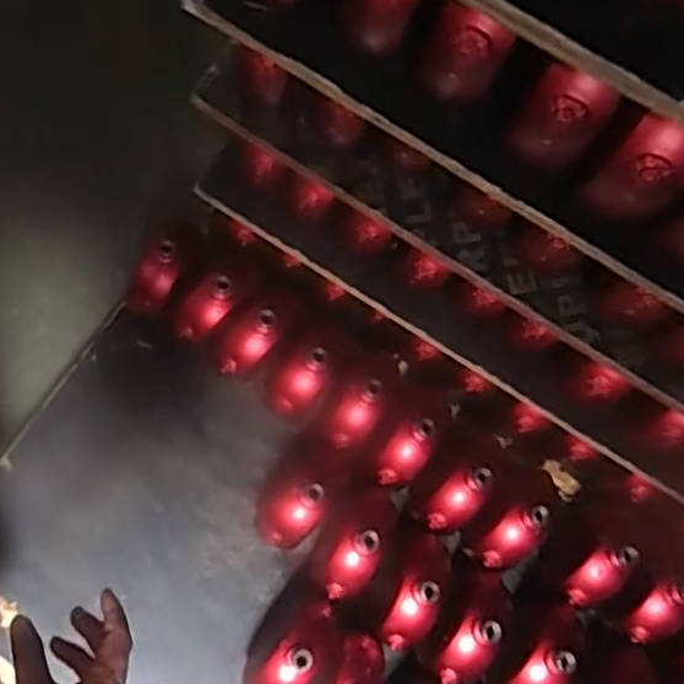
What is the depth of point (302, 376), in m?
0.981
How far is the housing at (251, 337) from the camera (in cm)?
101.5
